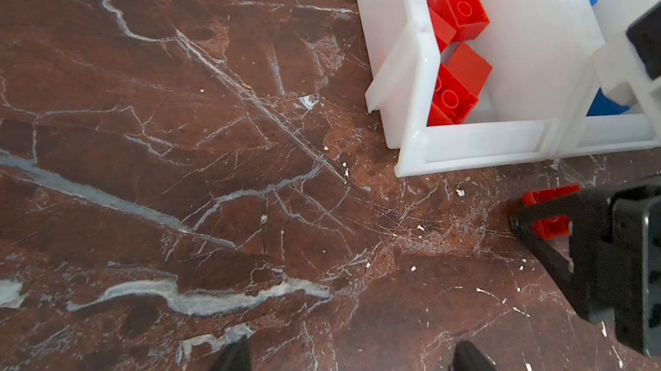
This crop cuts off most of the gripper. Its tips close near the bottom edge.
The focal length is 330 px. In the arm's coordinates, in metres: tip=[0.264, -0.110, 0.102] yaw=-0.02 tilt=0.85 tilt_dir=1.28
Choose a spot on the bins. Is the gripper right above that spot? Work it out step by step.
Bins: pixel (482, 136)
Spot straight below the gripper: (297, 333)
Gap right in the image ~ 0.101 m
Gap up in the image ~ 0.104 m
Image right, in the arm's axes = (cos(yaw), sin(yaw)) = (cos(-0.02), sin(-0.02)) = (1.000, -0.020)
Image up, in the arm's axes = (-sin(yaw), cos(yaw)) = (0.020, 1.000)
Move = gap right * image right + gap up * image up = 0.101 * (1.000, -0.020) + 0.104 * (0.020, 1.000) = (0.103, 0.102) m
New position = tip + move = (0.264, -0.110) + (0.103, 0.102) = (0.367, -0.008) m
Length of the move = sqrt(0.103**2 + 0.102**2) = 0.145 m
Lined up (within 0.02 m)? 0.145 >= 0.02, so no
